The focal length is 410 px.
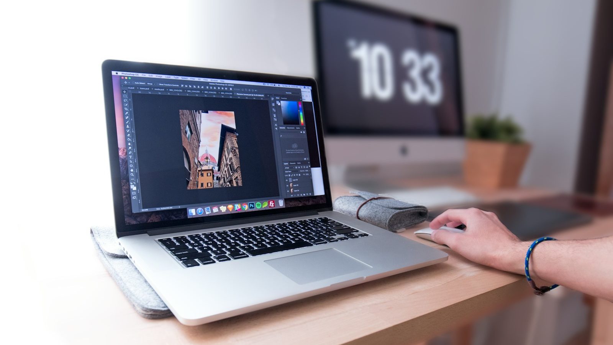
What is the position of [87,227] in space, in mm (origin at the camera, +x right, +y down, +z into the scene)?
(-360, 90, 668)

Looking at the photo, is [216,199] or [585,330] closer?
[216,199]

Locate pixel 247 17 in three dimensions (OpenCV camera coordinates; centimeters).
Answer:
(-15, -40, 106)

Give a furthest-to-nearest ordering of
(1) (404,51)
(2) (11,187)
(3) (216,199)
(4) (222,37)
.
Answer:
(1) (404,51) → (4) (222,37) → (2) (11,187) → (3) (216,199)

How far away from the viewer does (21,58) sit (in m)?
0.78

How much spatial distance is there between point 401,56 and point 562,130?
38.2 inches

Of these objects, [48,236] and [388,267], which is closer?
[388,267]

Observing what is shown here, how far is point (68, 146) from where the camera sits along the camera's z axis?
845 millimetres

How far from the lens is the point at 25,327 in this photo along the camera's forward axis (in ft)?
1.29

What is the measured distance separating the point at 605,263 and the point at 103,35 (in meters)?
0.96

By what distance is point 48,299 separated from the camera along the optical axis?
438 millimetres

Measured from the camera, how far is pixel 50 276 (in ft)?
1.63

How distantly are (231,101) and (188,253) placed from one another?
0.88 ft

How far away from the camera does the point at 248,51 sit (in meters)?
1.07

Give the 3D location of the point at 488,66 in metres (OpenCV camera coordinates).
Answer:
(0.82, -0.48, 1.83)

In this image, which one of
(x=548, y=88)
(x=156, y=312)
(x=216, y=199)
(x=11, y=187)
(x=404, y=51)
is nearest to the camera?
(x=156, y=312)

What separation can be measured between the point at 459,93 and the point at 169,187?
3.83 ft

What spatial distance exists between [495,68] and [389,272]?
1.69 metres

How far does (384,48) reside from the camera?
3.97 ft

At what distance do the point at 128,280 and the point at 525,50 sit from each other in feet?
6.31

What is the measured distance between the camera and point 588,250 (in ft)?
1.76

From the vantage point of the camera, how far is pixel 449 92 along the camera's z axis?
55.5 inches

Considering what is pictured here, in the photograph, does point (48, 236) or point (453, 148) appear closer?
point (48, 236)
